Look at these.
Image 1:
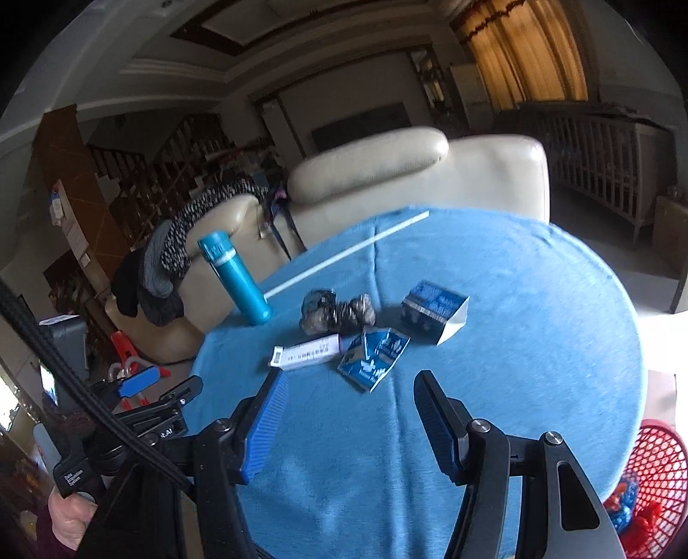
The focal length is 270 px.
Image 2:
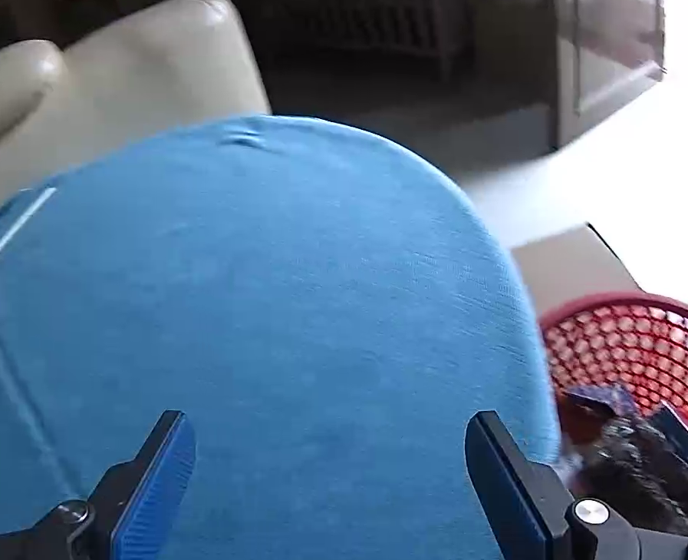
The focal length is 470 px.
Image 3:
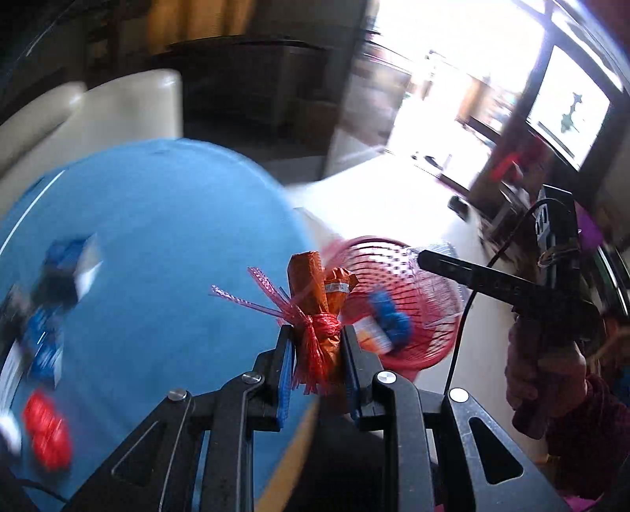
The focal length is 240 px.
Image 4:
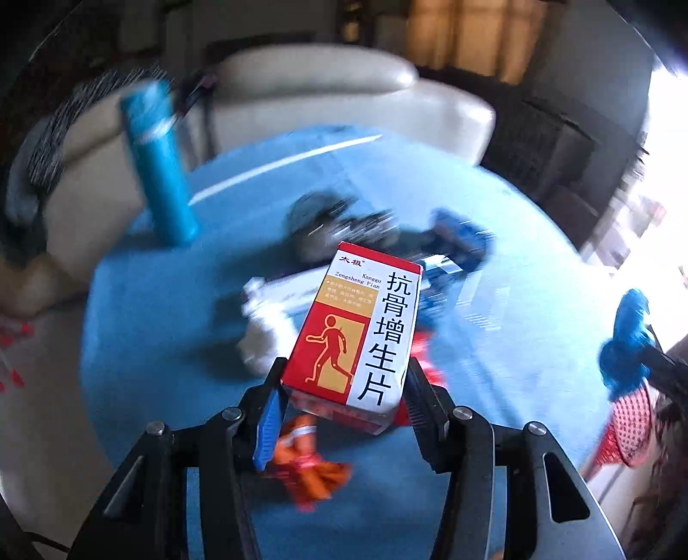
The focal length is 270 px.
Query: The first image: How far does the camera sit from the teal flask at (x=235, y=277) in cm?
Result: About 50.4 centimeters
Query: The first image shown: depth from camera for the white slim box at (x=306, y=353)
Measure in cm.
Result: About 40.7 centimeters
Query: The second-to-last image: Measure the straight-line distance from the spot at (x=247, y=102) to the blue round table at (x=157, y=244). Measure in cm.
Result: About 185.0 centimeters
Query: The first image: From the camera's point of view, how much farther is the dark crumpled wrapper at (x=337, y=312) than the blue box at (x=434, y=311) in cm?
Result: About 6.1 centimeters
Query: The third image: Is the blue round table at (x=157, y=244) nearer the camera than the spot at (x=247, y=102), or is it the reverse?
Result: The blue round table at (x=157, y=244)
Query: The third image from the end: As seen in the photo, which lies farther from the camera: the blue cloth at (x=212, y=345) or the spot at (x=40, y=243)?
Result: The spot at (x=40, y=243)
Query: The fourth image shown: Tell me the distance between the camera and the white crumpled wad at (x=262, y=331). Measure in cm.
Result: About 21.0 centimeters
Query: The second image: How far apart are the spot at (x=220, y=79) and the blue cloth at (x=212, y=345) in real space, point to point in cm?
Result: About 67.1 centimeters
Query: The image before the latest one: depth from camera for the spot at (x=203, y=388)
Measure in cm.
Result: About 17.9 centimeters
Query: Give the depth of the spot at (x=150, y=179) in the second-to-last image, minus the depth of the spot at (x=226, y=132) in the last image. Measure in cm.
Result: -19.8 centimeters
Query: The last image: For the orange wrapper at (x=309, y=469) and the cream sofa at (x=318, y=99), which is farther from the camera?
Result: The cream sofa
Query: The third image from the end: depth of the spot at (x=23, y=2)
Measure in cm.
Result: About 303.3 centimeters
